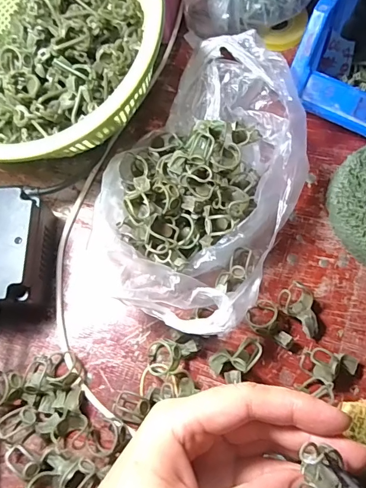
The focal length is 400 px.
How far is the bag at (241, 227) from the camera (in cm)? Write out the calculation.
Opposite edges: (257, 35), (143, 313)
Actual size ≈ 22.4 cm
Size in pixels = √((257 - 143)² + (313 - 35)²) = 300 px
Depth = focal length × actual size / size in pixels = 400 × 22.4 / 300 = 29.9 cm
